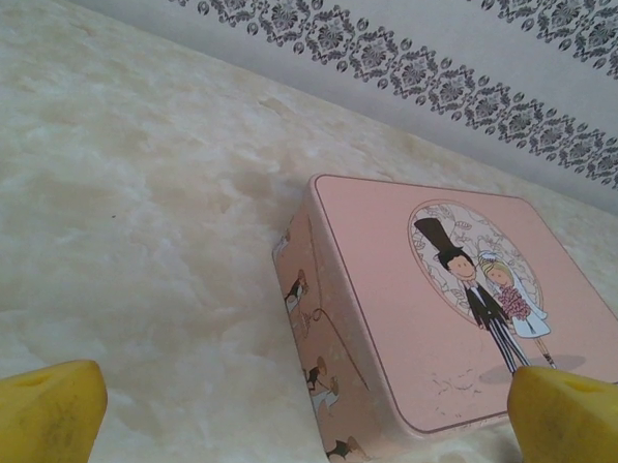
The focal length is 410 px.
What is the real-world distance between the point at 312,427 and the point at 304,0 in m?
0.442

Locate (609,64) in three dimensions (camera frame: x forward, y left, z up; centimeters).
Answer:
(52.1, -38.3, 21.3)

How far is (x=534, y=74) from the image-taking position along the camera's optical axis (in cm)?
53.1

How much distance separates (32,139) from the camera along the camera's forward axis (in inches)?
12.33

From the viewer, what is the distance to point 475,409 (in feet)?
0.705

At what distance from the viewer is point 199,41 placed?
0.493 meters

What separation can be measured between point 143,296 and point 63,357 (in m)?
0.059

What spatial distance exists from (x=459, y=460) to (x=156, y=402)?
0.700 ft

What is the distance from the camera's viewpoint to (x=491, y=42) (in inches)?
19.70

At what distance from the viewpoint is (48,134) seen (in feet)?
1.054

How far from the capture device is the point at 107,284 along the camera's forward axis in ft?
0.870

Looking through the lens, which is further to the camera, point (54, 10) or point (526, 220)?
point (54, 10)

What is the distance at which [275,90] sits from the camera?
50.2 cm

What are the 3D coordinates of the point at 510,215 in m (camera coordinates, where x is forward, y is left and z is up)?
(0.361, -0.179, 0.014)

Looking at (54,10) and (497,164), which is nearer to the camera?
(54,10)

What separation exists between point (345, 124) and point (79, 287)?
1.207ft

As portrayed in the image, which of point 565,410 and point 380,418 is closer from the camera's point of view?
point 565,410

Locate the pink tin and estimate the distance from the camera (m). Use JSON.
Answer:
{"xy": [466, 315], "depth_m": 0.258}
